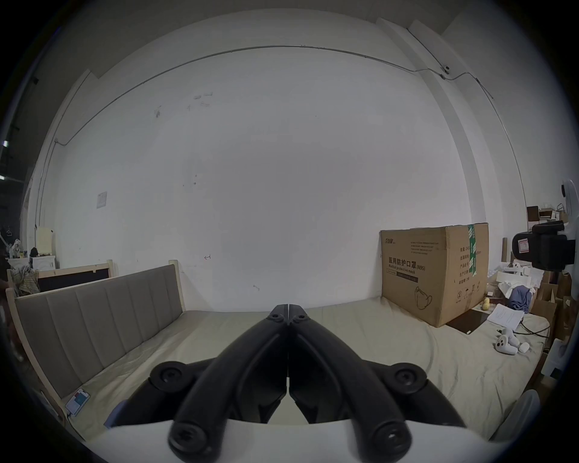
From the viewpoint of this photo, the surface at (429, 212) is 1.19 m away.
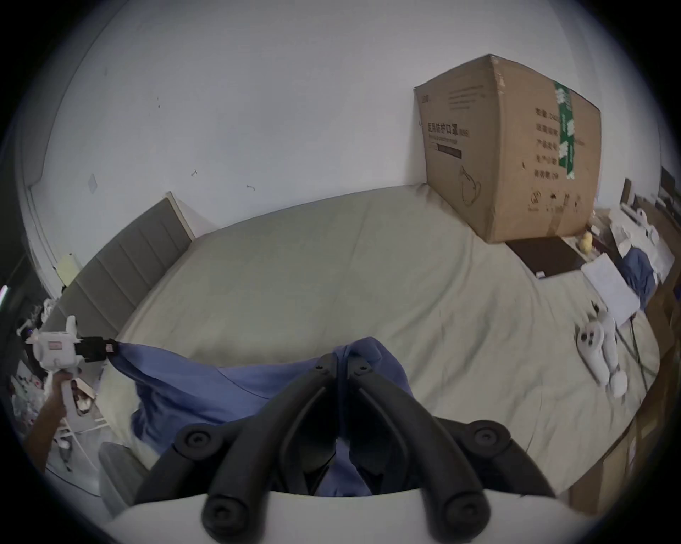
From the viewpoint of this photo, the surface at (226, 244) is 0.85 m away.
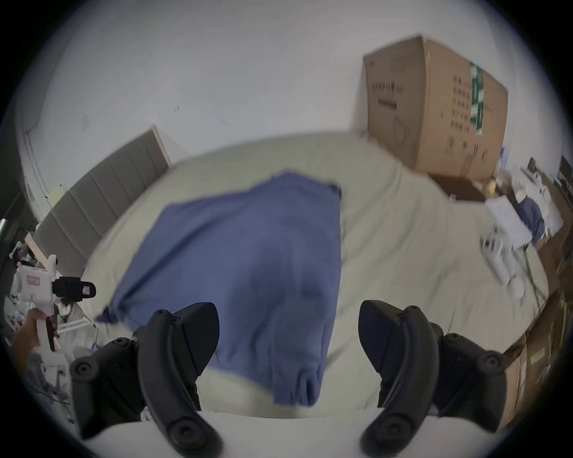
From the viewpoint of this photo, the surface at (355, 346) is 0.19 m away.
